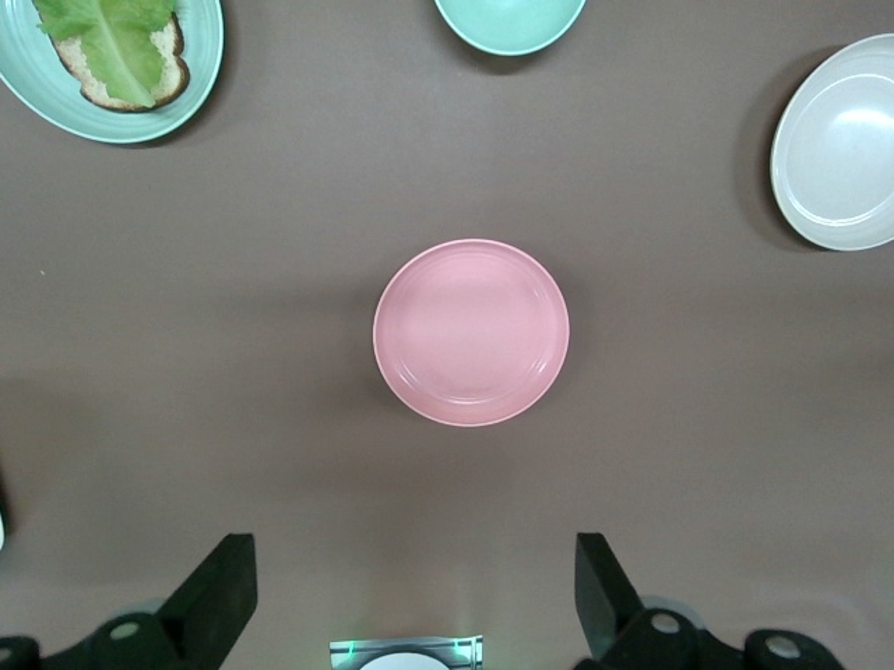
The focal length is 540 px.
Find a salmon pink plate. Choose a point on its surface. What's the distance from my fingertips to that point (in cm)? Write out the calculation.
Where the fingertips would meet: pixel (417, 545), depth: about 16.4 cm
Salmon pink plate: pixel (472, 331), depth: about 56.8 cm
Ahead = object depth - fingertip depth = 56.8 - 16.4 = 40.4 cm
Right of the fingertips: about 3.3 cm
Down from the fingertips: about -7.2 cm
Distance = sqrt(ahead^2 + right^2 + down^2) = sqrt(40.4^2 + 3.3^2 + (-7.2)^2) = 41.2 cm
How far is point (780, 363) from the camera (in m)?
0.604
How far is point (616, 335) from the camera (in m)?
0.582
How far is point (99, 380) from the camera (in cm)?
55.8
